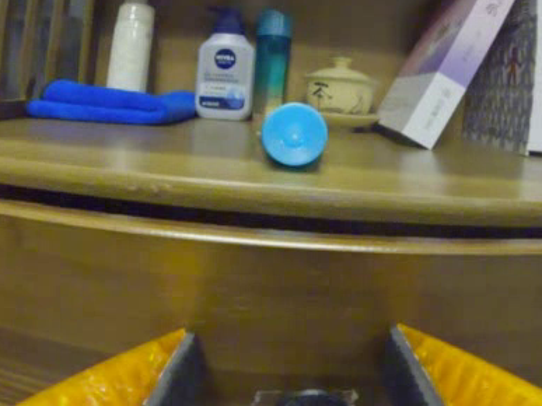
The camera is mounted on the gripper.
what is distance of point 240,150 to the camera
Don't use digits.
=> twenty-seven centimetres
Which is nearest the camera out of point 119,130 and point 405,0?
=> point 119,130
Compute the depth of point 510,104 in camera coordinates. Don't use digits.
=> thirty-eight centimetres
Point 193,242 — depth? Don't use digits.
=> fourteen centimetres
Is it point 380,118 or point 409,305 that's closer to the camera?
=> point 409,305
